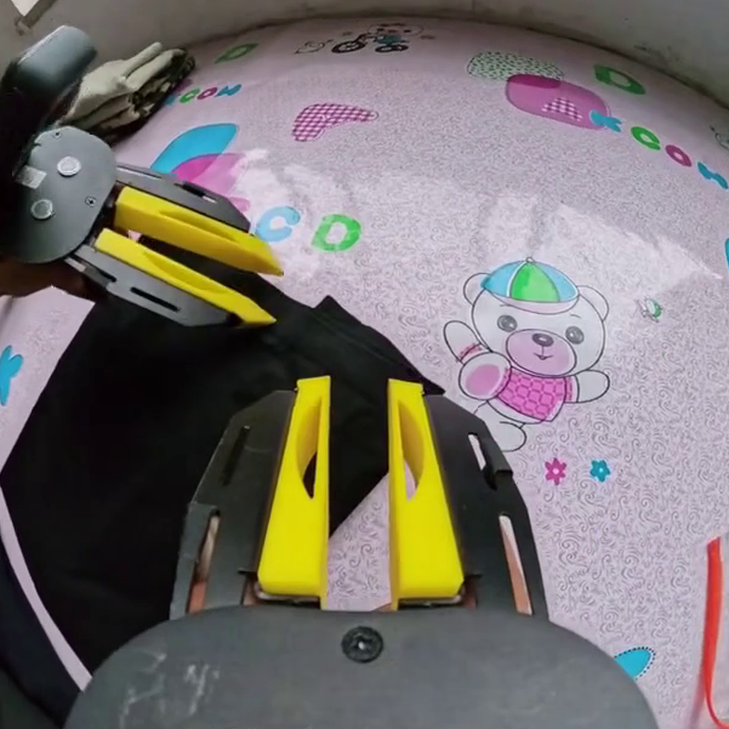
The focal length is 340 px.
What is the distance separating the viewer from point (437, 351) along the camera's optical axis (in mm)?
251

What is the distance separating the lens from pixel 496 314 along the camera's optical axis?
25.3 cm

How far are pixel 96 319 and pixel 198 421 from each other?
0.199 meters

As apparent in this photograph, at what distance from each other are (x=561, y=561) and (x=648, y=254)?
284mm

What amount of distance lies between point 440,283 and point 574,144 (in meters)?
0.266

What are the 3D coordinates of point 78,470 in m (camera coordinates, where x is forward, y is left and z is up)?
(0.253, 0.282, -0.101)

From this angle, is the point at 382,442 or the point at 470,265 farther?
the point at 470,265

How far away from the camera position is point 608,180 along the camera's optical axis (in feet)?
0.925

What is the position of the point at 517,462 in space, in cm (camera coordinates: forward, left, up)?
(21.5, -10.6, -6.7)

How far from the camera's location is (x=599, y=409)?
0.216m

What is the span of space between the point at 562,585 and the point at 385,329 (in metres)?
0.231

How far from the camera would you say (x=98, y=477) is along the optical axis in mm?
246

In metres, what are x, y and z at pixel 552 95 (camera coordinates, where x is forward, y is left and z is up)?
(0.336, -0.255, 0.370)

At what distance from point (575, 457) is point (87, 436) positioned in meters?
0.422

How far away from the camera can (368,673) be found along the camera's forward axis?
0.037 meters

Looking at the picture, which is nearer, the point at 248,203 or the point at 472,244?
the point at 472,244

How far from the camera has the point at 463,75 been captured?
376mm

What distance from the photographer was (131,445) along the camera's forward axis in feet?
0.813

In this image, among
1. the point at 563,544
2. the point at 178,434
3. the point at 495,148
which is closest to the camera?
the point at 563,544

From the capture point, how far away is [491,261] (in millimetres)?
269

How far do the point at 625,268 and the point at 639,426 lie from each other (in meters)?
0.143

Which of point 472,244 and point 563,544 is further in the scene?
point 472,244

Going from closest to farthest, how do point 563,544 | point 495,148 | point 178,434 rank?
1. point 563,544
2. point 178,434
3. point 495,148
